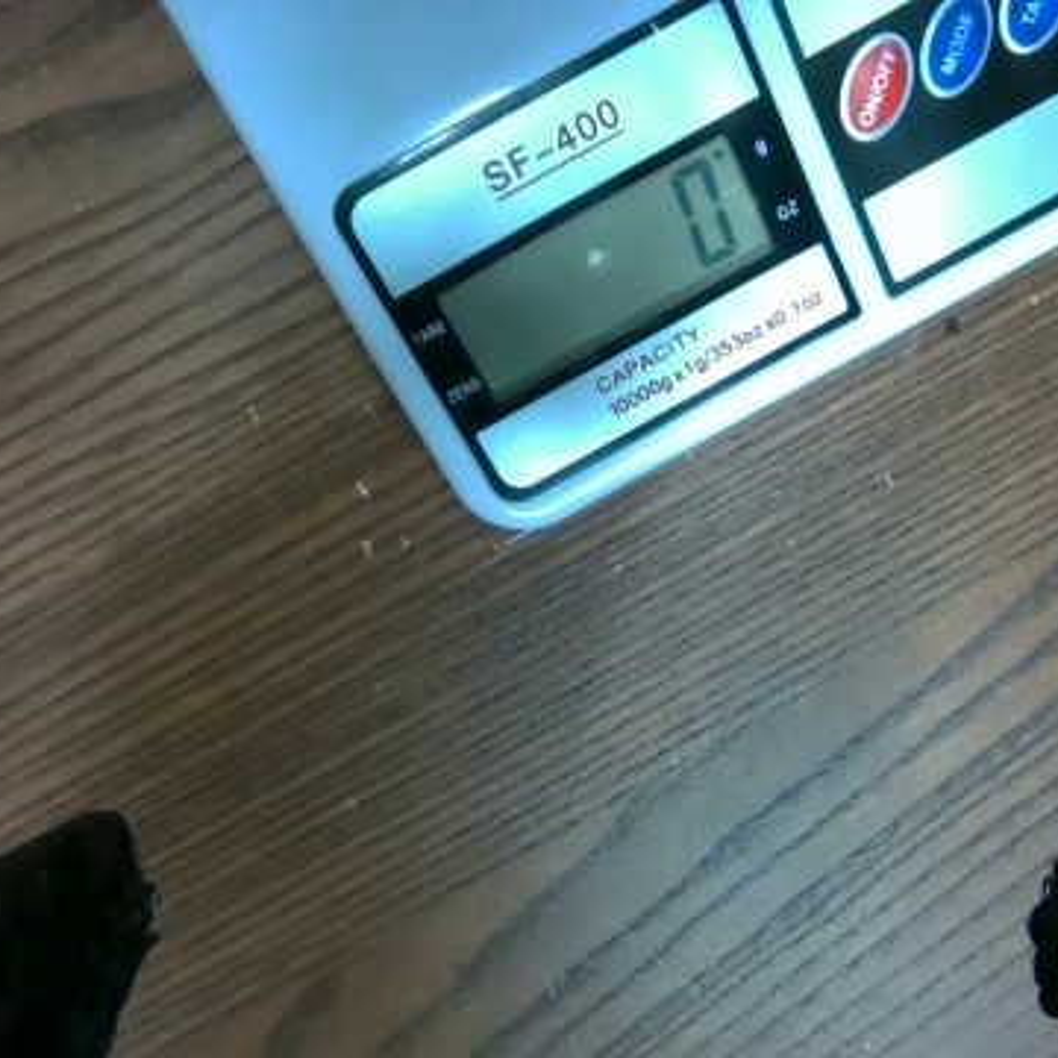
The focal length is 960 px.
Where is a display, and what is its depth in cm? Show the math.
Position in the image: (583, 289)
Opposite edges: (468, 350), (750, 192)
Span in pixels = √((750 - 468)² + (350 - 192)²) = 323 px
Real span ≈ 5.1 cm
Depth = focal length × real span / span in pixels = 960 × 5.1 / 323 = 15.2 cm
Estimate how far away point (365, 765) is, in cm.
18.4
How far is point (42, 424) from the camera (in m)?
0.164
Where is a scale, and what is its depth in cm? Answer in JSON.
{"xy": [642, 201], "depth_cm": 14.8}
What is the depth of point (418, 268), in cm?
14.6
